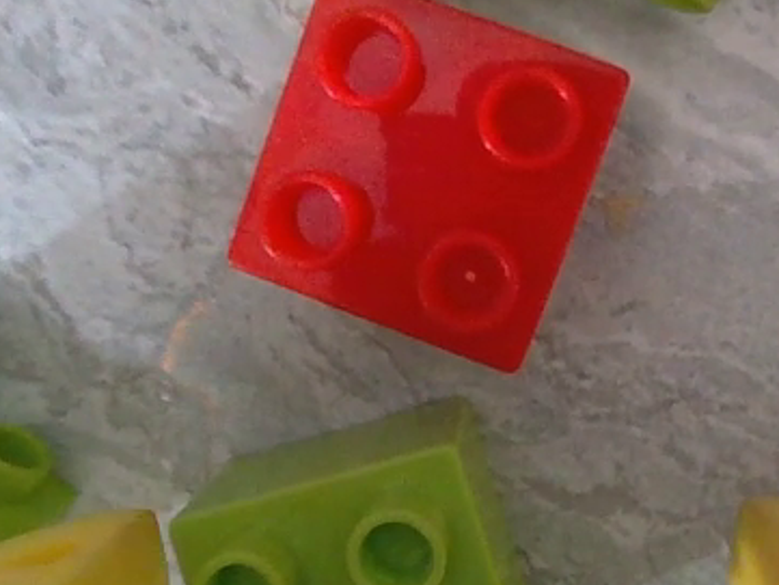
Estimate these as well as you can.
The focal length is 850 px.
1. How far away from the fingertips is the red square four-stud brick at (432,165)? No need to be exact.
4 cm.
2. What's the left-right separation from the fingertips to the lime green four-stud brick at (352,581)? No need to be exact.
1 cm left.
